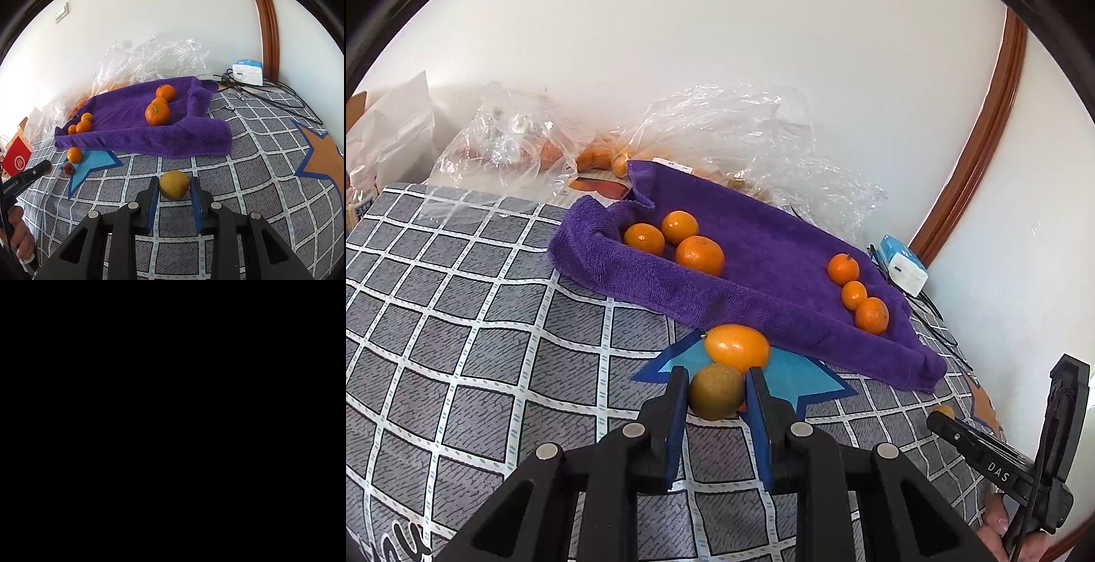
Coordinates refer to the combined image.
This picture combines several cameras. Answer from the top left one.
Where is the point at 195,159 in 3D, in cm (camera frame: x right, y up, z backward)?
(2.5, -1.6, -16.0)

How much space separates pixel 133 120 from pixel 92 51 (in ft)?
1.379

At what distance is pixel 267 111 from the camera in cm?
20.3

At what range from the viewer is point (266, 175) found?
0.114m

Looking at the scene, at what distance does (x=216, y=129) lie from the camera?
14.3 cm

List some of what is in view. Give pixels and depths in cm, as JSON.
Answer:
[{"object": "folded purple towel", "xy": [133, 138], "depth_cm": 17.4}, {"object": "yellow round fruit", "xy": [174, 184], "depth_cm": 10.5}]

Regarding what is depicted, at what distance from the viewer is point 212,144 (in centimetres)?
15.0

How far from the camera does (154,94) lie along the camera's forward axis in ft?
1.039

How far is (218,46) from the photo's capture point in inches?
14.07

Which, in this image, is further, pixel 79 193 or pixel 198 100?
pixel 198 100

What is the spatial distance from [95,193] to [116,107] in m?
0.244

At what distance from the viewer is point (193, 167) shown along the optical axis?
15.1cm

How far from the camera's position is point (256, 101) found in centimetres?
23.5

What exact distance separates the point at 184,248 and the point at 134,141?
0.144 meters

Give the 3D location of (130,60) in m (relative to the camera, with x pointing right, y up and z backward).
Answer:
(-0.151, 0.297, -0.367)

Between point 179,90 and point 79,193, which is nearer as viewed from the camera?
point 79,193

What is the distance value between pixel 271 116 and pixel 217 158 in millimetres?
144

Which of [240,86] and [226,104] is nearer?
[226,104]
